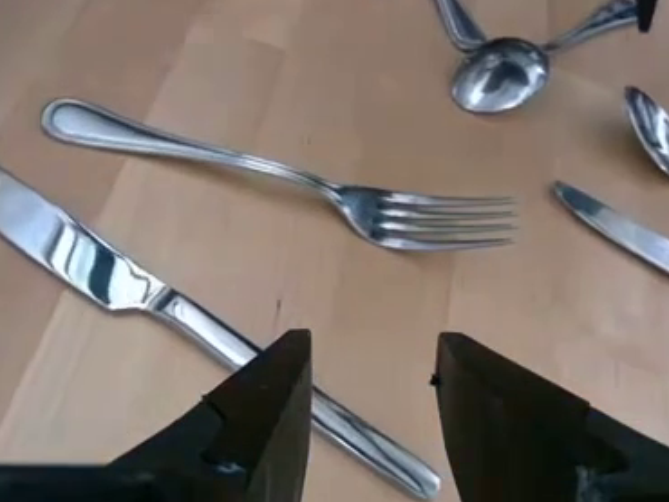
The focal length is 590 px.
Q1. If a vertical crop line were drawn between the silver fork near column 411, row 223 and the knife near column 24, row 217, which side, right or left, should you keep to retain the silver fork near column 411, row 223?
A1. right

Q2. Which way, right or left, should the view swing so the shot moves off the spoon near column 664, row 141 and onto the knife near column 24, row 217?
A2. left

